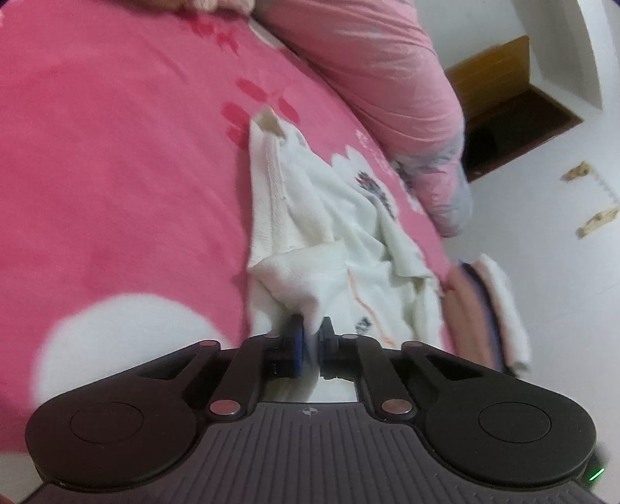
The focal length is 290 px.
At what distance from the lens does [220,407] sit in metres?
0.06

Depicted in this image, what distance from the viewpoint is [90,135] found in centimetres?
11.7

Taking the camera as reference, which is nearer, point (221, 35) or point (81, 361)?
point (81, 361)

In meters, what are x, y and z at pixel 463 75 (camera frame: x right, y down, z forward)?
(1.185, -1.409, 1.715)

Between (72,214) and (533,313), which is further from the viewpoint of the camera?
(533,313)

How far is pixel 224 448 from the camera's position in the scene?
0.159ft

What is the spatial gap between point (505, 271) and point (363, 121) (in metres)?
1.29

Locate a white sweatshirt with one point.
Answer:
[310,216]

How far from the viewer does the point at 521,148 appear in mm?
1681

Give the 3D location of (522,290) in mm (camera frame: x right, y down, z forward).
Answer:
(1147, 185, 1277)

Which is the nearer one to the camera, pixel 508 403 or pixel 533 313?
pixel 508 403

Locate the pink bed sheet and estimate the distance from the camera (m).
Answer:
(116,154), 0.131 m

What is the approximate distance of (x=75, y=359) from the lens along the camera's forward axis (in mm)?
80

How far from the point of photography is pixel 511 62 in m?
1.55

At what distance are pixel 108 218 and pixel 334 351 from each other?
12.1cm

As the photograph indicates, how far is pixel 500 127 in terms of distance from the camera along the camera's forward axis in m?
1.94

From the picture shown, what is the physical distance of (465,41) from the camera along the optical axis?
5.287ft

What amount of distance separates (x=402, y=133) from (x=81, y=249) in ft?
2.42

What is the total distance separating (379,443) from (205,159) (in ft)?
0.67
